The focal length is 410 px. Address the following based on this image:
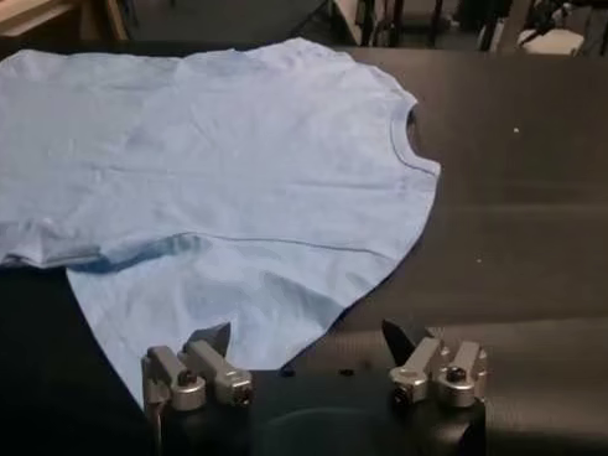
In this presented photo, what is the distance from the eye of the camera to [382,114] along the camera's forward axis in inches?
18.08

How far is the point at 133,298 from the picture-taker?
268 millimetres

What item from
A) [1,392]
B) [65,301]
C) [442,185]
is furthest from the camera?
[442,185]

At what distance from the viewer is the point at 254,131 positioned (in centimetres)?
43.3

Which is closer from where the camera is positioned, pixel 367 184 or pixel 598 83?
pixel 367 184

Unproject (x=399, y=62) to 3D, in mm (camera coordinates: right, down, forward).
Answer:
(135, -236, 588)

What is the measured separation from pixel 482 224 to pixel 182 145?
288mm

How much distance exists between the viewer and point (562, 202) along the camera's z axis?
35.6 centimetres

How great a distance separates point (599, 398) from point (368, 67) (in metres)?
0.46

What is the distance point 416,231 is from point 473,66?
37.6 cm

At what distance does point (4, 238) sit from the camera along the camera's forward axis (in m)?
0.30

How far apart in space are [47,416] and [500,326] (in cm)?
27.0

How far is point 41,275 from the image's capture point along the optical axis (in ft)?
0.93

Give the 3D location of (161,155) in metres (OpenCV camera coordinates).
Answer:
(-0.139, -0.071, 0.394)

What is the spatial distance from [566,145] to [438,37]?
3233 millimetres

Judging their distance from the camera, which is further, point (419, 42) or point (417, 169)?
point (419, 42)

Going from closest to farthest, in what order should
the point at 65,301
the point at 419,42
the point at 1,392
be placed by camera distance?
the point at 1,392 < the point at 65,301 < the point at 419,42

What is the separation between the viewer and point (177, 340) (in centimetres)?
25.0

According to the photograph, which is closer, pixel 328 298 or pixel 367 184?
pixel 328 298

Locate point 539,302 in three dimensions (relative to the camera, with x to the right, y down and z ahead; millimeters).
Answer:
(156, 50, 274)

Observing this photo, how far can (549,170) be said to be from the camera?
392mm

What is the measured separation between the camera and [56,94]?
1.601 ft

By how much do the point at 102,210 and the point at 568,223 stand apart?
38.2 cm
